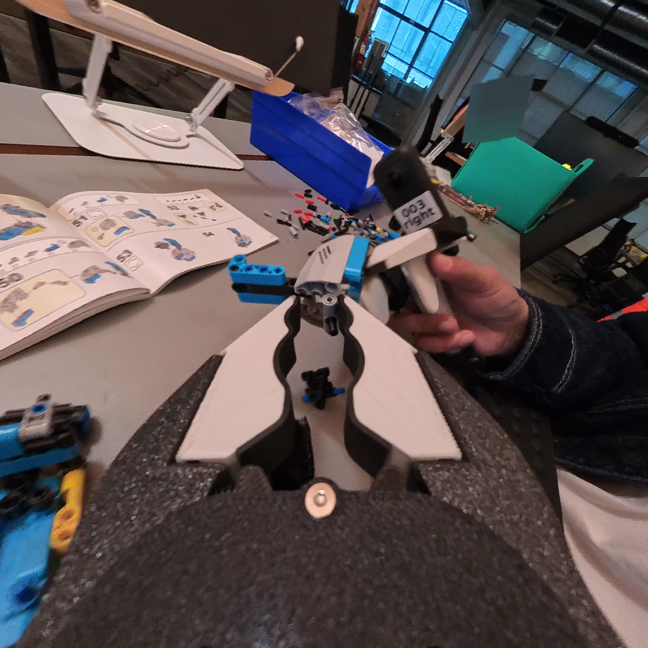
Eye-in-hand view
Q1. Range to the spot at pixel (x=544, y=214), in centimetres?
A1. 115.9

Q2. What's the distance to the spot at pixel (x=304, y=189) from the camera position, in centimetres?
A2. 51.5

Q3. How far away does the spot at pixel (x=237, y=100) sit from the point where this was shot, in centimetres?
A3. 313.4

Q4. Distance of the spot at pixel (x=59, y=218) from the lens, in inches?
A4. 9.1

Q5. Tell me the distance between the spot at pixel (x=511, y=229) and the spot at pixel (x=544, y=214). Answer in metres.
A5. 0.139

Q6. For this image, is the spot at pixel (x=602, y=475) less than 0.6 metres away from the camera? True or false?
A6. True.

